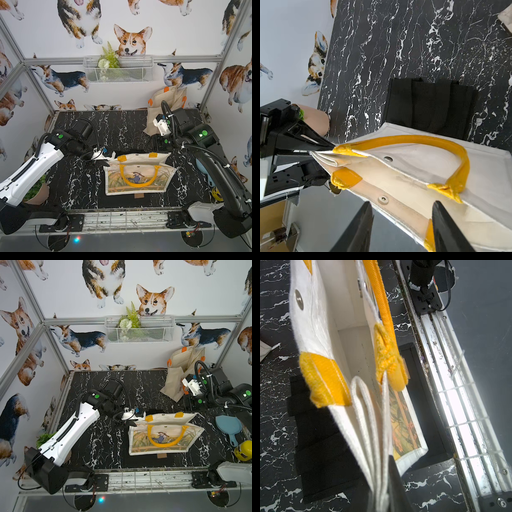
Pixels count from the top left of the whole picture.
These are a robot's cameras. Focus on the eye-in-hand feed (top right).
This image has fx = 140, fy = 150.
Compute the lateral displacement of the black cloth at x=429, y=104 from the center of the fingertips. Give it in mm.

72 millimetres to the right

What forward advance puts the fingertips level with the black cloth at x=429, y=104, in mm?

312 millimetres

